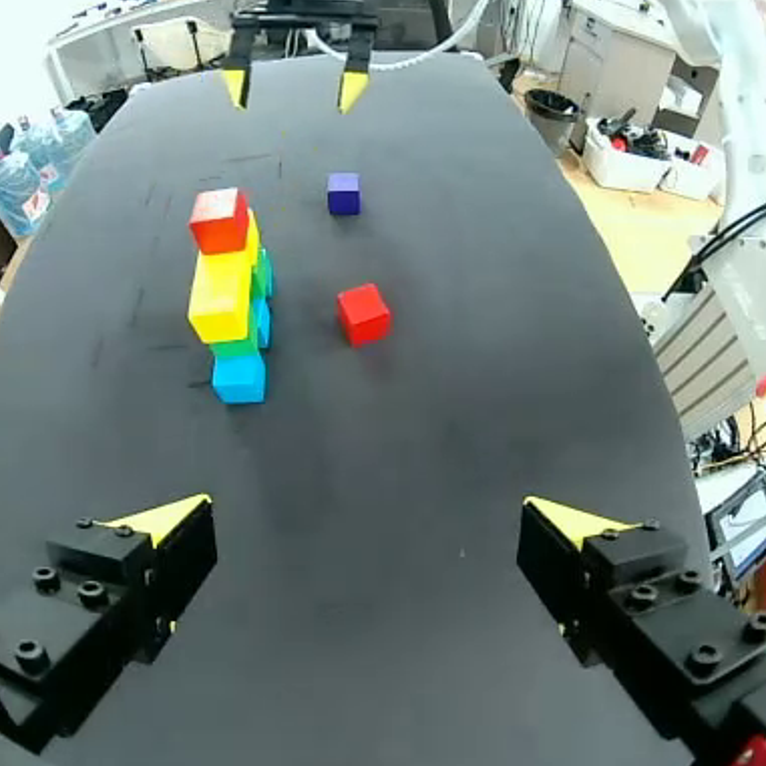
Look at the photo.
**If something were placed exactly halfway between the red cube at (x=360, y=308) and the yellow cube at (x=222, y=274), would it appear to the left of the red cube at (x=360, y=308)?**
Yes

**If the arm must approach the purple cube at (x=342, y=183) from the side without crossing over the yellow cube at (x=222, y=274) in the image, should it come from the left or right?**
Right

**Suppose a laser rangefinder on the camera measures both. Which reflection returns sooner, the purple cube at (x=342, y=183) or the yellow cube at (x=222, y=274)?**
The yellow cube

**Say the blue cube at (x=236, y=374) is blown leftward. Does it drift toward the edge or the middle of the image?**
The edge

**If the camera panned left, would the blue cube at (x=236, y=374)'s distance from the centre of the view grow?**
No

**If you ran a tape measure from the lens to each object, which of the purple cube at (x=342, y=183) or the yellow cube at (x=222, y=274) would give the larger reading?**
The purple cube

